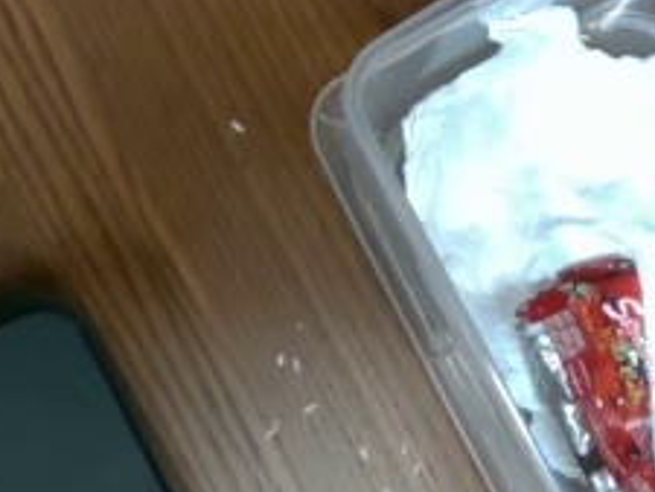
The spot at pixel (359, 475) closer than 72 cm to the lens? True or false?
True.
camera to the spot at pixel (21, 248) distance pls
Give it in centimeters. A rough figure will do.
38 cm.
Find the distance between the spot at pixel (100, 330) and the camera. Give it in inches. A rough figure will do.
15 in.
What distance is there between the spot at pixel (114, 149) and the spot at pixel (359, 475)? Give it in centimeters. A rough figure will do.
16 cm.
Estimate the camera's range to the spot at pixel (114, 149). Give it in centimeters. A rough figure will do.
38 cm.
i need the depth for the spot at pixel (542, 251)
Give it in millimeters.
372 mm.
